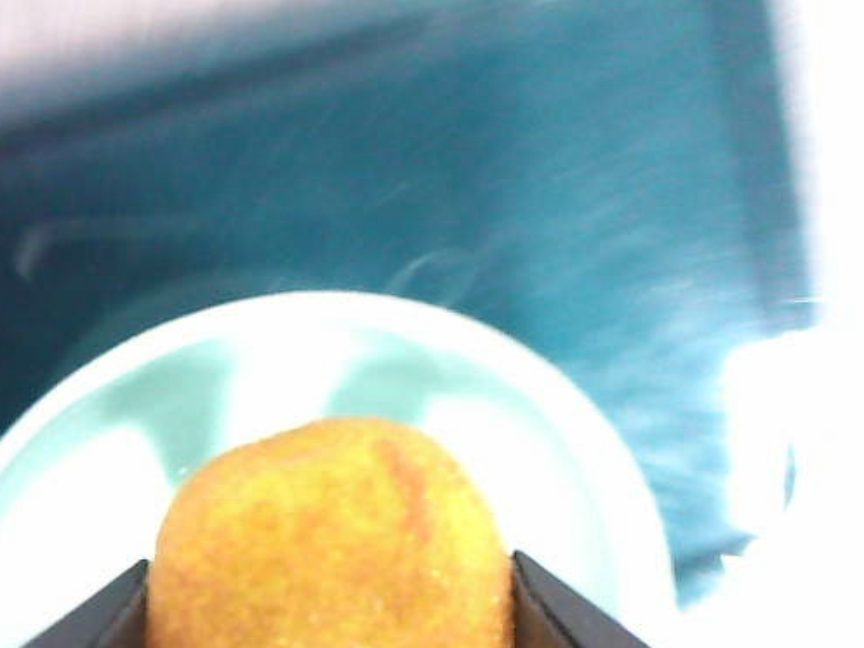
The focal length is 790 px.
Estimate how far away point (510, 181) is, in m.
0.189
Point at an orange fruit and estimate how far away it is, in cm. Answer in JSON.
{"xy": [331, 634], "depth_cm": 10.2}
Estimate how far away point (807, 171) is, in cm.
20.8
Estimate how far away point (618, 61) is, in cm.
18.9
